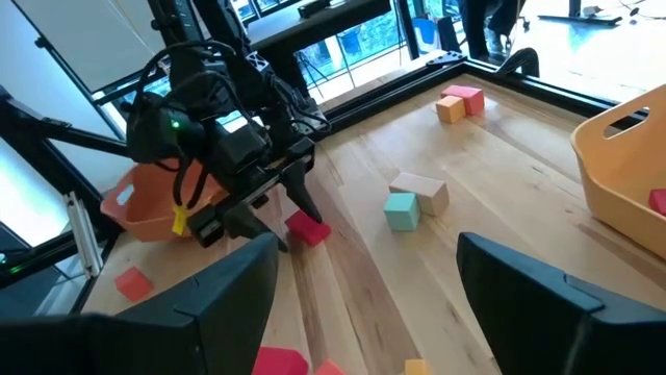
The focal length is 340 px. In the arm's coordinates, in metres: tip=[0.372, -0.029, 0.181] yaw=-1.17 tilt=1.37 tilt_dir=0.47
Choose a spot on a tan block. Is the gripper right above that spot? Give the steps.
Tan block: at (450, 105)
Going straight down, the gripper lands: below the image
Offset right in the image ≈ 0.112 m
Offset up in the image ≈ 0.407 m
Image right, in the arm's axes = (cos(yaw), sin(yaw)) = (cos(-1.17), sin(-1.17)) = (0.390, -0.921)
Image up, in the arm's axes = (-sin(yaw), cos(yaw)) = (0.921, 0.390)
Move = offset right × image right + offset up × image up = 0.112 × (0.390, -0.921) + 0.407 × (0.921, 0.390) = (0.419, 0.056) m
New position = tip + move = (0.372, -0.029) + (0.419, 0.056) = (0.791, 0.027) m
Distance to move = √(0.419² + 0.056²) = 0.423 m
Lined up (within 0.02 m)? 0.423 ≥ 0.02, so no
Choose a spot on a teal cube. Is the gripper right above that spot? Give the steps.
Teal cube: at (401, 209)
Going straight down, the gripper lands: below the image
Offset right in the image ≈ 0.003 m
Offset up in the image ≈ 0.208 m
Image right, in the arm's axes = (cos(yaw), sin(yaw)) = (cos(-1.17), sin(-1.17)) = (0.390, -0.921)
Image up, in the arm's axes = (-sin(yaw), cos(yaw)) = (0.921, 0.390)
Move = offset right × image right + offset up × image up = 0.003 × (0.390, -0.921) + 0.208 × (0.921, 0.390) = (0.193, 0.078) m
New position = tip + move = (0.372, -0.029) + (0.193, 0.078) = (0.565, 0.049) m
Distance to move = √(0.193² + 0.078²) = 0.208 m
Lined up (within 0.02 m)? 0.208 ≥ 0.02, so no
